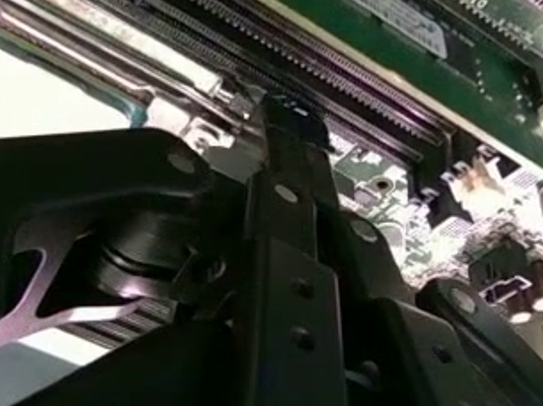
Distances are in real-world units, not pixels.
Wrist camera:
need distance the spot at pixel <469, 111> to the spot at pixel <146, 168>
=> 5 centimeters
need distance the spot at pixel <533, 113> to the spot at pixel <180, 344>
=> 8 centimeters
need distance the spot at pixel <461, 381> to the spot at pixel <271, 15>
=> 8 centimeters
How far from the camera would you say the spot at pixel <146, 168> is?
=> 11 centimeters
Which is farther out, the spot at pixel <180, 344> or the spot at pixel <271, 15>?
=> The spot at pixel <271, 15>
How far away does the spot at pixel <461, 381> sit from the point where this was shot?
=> 9 centimeters
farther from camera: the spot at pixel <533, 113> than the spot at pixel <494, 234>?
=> No
